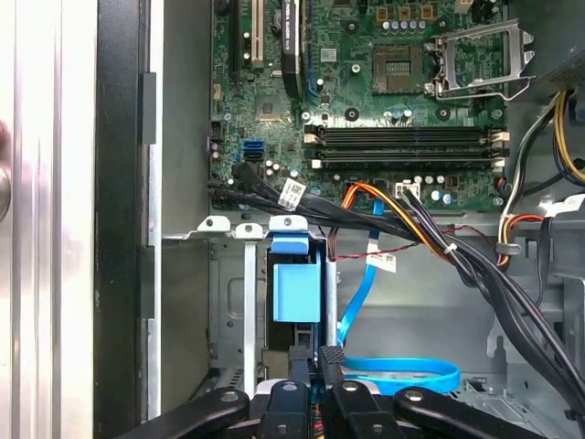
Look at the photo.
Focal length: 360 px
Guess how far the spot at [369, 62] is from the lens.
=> 11.8 inches
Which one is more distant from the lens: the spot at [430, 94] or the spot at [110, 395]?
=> The spot at [430, 94]
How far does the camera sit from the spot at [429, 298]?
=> 12.2 inches
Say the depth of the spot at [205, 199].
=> 11.6 inches
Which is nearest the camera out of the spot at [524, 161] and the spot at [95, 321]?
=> The spot at [95, 321]
